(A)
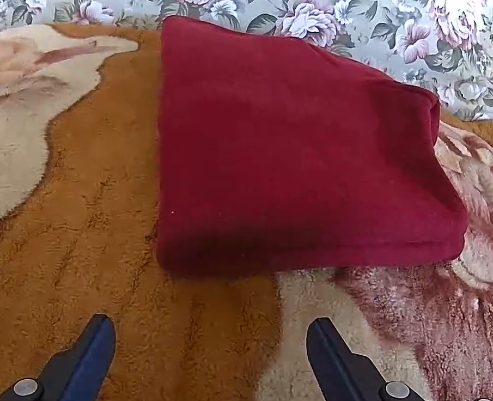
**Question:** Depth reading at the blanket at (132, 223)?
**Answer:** 162 millimetres

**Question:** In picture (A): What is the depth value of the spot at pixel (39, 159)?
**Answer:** 177 millimetres

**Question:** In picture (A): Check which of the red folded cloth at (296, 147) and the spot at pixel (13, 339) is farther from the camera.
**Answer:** the red folded cloth at (296, 147)

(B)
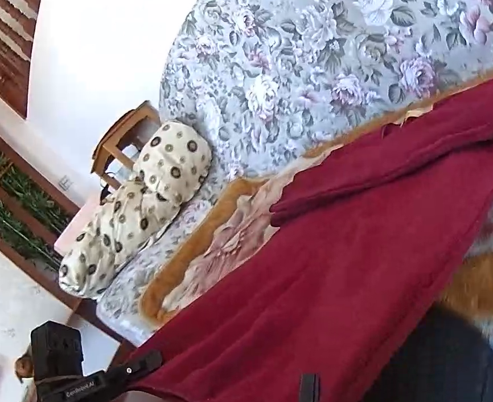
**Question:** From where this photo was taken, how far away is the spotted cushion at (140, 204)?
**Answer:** 929 millimetres

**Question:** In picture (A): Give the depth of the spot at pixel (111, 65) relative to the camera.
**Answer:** 285 millimetres

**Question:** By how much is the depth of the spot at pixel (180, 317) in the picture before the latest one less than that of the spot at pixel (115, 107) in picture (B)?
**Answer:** 1596 millimetres

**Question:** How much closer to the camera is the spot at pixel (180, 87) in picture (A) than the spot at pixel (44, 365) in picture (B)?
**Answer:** 111 millimetres

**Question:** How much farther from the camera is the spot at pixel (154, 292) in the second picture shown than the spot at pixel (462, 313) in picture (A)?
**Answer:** 632 millimetres

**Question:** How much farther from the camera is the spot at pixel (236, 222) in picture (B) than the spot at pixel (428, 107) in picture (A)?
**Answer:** 631 millimetres

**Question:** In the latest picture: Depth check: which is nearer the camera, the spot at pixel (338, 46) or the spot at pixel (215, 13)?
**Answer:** the spot at pixel (338, 46)

